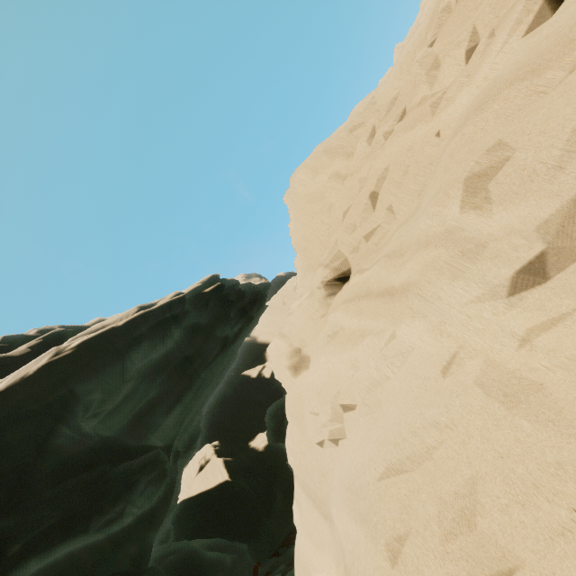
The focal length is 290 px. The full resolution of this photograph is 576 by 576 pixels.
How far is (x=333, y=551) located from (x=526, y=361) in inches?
129

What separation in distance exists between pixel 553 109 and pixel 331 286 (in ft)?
11.8

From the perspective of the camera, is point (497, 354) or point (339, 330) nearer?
point (497, 354)

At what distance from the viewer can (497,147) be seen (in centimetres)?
223

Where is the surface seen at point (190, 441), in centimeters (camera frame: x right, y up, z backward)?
(-899, -1413, -2652)

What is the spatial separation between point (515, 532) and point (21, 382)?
1690cm

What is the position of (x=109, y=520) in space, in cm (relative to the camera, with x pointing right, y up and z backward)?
(-770, -1003, -1241)

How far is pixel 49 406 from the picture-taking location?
12.7m

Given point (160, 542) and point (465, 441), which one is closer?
point (465, 441)

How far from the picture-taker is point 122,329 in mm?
13398

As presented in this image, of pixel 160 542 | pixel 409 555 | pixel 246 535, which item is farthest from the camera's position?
pixel 246 535

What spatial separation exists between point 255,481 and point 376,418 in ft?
130

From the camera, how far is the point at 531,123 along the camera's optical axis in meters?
2.08

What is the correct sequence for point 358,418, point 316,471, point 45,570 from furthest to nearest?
point 45,570 → point 316,471 → point 358,418

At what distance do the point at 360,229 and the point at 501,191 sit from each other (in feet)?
8.78

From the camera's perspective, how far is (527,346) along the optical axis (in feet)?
6.77

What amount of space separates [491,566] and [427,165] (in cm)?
384

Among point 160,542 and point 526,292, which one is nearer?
point 526,292

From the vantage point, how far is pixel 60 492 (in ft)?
38.0

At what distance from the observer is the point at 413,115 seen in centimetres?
413

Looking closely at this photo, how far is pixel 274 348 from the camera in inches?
280

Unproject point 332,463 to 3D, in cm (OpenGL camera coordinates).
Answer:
(70, -276, -452)

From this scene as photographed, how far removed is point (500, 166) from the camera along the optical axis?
2195 mm
